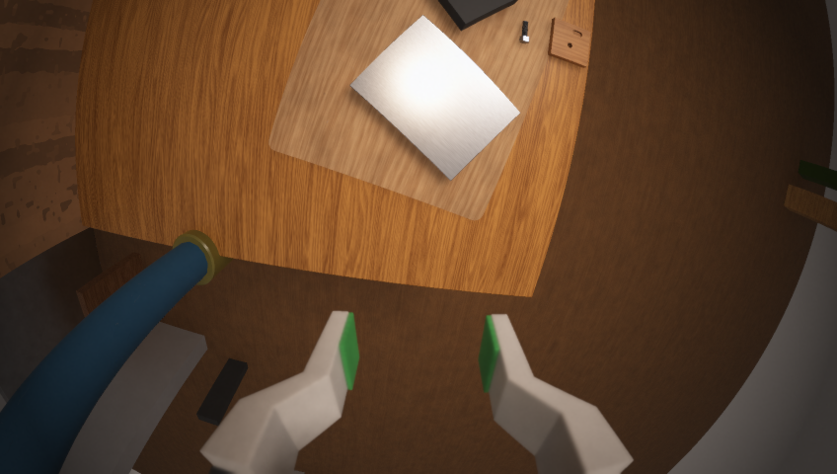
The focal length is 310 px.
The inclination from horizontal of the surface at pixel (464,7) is 0 degrees.
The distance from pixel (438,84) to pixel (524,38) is 13.6 cm.
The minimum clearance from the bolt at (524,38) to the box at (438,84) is 7.4 cm.
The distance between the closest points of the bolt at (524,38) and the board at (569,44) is 3.1 cm.
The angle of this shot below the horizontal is 70 degrees.
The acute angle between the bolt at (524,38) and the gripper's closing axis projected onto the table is 86 degrees.
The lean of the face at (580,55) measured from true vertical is 90 degrees.
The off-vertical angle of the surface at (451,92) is 90 degrees.
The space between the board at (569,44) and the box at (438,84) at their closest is 9.7 cm.
